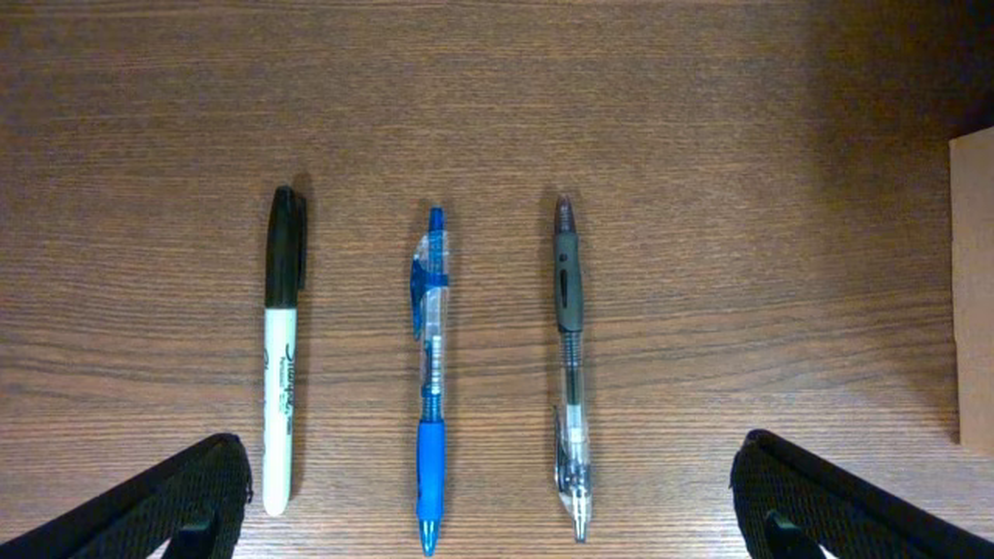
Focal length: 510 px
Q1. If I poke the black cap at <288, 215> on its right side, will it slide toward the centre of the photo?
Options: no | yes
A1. no

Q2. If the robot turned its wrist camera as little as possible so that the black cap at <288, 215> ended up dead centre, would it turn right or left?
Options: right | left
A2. left

